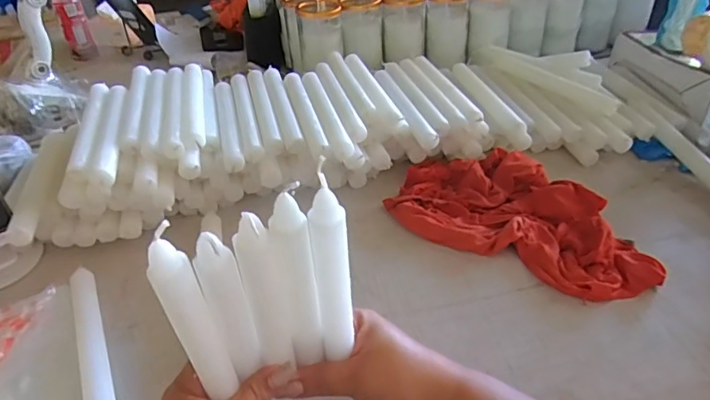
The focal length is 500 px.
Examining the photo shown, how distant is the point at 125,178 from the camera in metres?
0.530

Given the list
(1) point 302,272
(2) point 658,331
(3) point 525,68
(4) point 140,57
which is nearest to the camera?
(1) point 302,272

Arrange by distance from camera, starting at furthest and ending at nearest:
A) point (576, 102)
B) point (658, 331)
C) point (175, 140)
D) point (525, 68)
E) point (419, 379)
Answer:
1. point (525, 68)
2. point (576, 102)
3. point (175, 140)
4. point (658, 331)
5. point (419, 379)

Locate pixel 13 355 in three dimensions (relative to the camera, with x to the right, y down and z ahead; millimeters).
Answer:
(-302, 138, 444)

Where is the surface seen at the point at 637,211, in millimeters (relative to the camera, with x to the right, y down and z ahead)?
(322, 13, 571)

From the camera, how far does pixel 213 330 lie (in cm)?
29.9

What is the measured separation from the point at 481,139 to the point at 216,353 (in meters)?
0.434

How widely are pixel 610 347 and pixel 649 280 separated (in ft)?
0.279

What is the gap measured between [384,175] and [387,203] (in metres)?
0.056

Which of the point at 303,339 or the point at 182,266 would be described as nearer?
the point at 182,266

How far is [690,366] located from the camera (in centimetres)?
41.2

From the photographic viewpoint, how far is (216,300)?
289mm

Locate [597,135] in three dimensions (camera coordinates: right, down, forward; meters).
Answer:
(0.311, -0.082, 0.644)

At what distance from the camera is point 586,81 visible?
2.434 ft

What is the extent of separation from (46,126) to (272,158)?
47.0 cm

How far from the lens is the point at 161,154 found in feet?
1.741

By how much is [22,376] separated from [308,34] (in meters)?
0.587

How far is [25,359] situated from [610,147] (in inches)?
26.52

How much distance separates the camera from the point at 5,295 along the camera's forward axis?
1.743 feet

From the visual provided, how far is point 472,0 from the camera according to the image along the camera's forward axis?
83.4 centimetres

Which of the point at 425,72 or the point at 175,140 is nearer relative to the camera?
the point at 175,140

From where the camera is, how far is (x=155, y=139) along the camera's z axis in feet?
1.745

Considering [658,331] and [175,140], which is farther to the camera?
[175,140]
